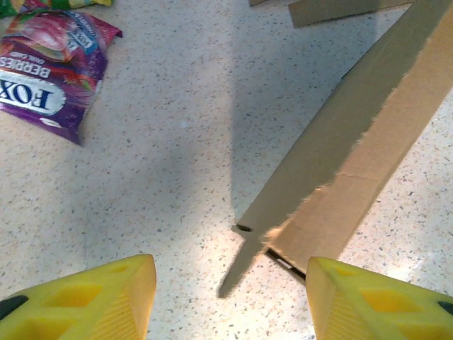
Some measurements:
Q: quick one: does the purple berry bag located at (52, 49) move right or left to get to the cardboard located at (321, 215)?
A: right
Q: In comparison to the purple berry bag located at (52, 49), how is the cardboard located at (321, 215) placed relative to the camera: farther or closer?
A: closer
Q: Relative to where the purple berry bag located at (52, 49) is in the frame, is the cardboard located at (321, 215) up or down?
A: down
